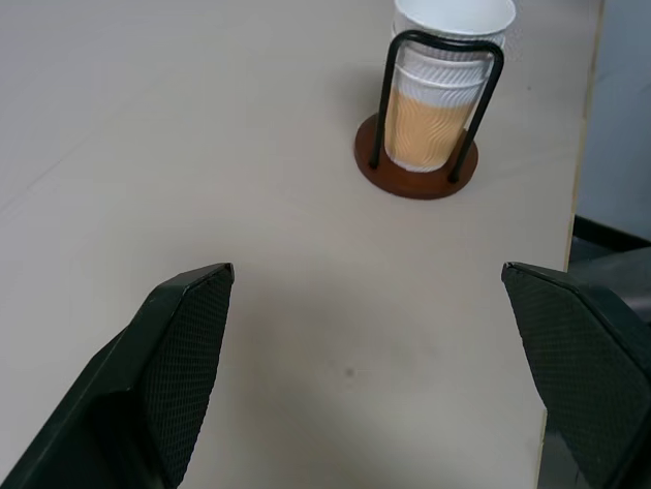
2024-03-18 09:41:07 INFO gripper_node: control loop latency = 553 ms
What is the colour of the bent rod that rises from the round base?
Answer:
The bent rod is black.
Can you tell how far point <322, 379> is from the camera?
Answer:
approx. 225 mm
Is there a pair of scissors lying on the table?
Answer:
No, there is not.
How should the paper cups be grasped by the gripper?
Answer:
Gently, to avoid crushing them.
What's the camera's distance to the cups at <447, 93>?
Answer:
approx. 265 mm
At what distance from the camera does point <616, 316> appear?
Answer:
approx. 68 mm
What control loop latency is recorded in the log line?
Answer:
The recorded control loop latency is 553 ms.
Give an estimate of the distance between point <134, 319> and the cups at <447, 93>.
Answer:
approx. 251 mm
